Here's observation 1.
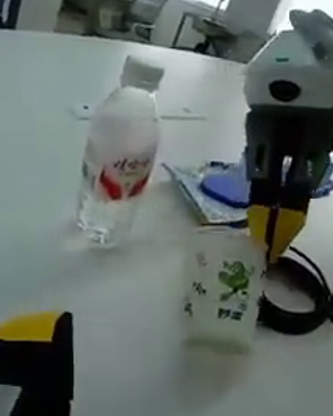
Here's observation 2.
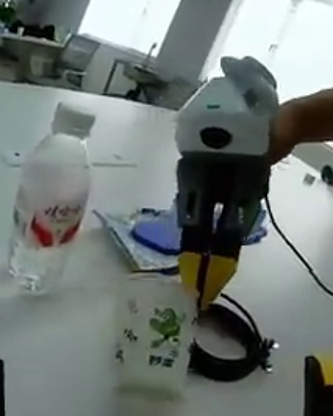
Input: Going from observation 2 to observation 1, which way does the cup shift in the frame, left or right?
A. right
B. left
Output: A
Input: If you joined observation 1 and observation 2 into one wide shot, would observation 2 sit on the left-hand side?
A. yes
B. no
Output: B
